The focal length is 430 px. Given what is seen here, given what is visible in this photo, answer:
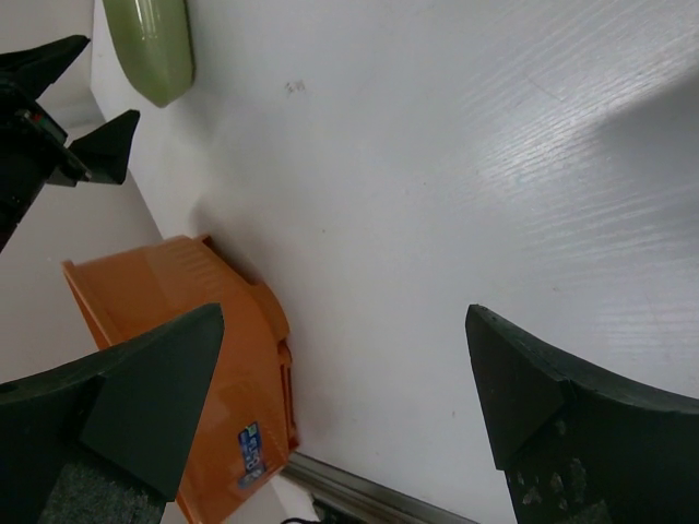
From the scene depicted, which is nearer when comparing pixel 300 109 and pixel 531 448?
pixel 531 448

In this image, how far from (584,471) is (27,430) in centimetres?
8.8

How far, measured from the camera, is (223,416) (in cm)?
45.9

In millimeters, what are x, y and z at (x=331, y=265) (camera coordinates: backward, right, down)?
(-374, -24, 6)

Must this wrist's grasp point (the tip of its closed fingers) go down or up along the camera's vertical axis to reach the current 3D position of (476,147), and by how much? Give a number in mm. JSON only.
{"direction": "up", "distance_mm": 77}

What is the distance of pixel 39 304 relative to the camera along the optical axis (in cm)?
70.4

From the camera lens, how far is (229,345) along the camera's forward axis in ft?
1.444

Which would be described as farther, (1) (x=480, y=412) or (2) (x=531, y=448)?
(1) (x=480, y=412)

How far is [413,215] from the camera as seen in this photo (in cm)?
27.7

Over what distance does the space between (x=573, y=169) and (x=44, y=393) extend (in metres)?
0.201

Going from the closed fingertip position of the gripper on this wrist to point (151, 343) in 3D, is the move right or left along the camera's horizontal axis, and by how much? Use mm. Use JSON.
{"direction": "left", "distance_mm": 44}

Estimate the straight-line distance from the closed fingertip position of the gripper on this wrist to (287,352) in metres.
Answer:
0.380

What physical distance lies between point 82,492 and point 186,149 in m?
0.507

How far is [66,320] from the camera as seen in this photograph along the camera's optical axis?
2.357ft

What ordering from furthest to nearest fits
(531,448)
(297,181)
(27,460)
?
(297,181) > (531,448) > (27,460)

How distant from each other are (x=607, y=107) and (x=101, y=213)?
83.4cm

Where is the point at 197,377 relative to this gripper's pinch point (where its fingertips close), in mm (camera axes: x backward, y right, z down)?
(23, -42, 16)

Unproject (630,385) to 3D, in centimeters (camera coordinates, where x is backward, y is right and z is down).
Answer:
(-7.9, 5.1, 2.4)

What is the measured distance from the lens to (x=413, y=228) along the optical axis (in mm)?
281

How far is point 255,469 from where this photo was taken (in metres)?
0.555

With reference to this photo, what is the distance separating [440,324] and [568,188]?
0.440 feet

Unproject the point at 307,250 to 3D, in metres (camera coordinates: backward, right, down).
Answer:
(-0.394, -0.047, -0.008)

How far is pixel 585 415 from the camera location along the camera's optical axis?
0.071 metres

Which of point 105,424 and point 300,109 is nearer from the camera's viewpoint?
point 105,424

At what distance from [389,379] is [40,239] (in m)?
0.682

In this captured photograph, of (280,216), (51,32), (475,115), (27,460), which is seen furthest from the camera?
(51,32)

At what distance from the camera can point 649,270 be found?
0.598 feet
